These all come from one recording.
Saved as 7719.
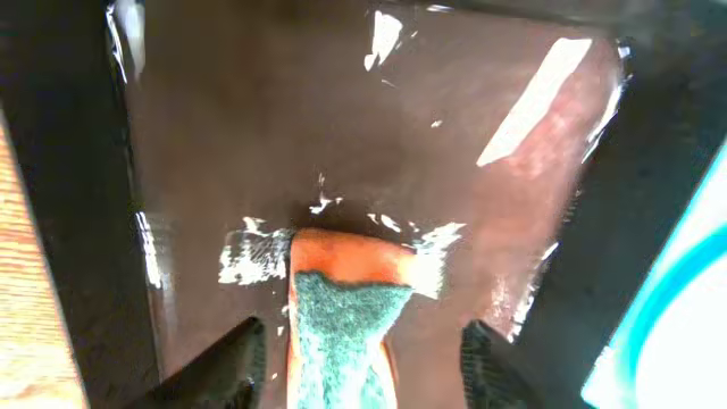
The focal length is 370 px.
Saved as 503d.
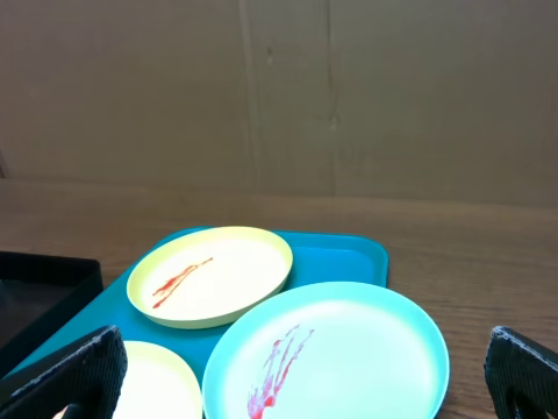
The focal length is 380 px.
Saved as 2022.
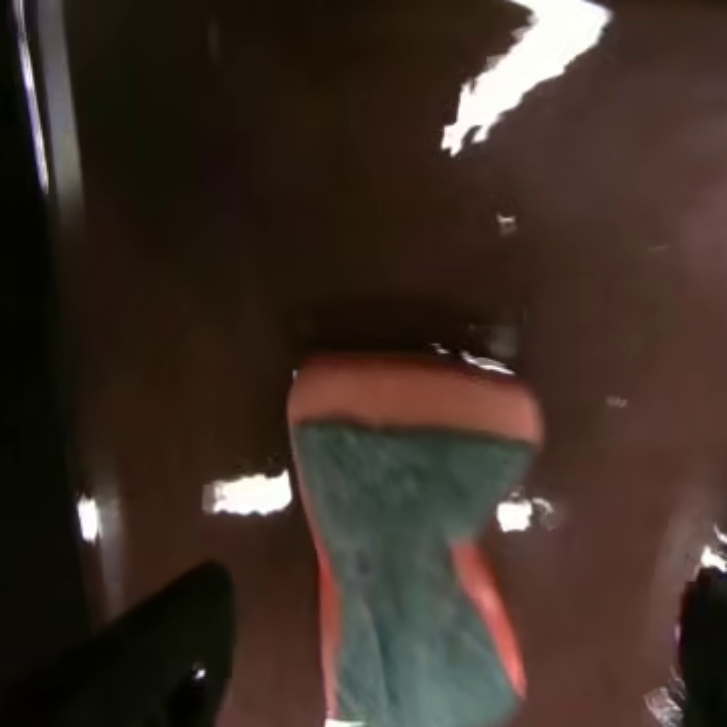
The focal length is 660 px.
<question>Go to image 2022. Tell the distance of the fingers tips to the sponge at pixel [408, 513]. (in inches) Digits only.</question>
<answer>1.8</answer>
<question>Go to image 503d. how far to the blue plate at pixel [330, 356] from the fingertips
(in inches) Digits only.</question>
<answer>9.7</answer>
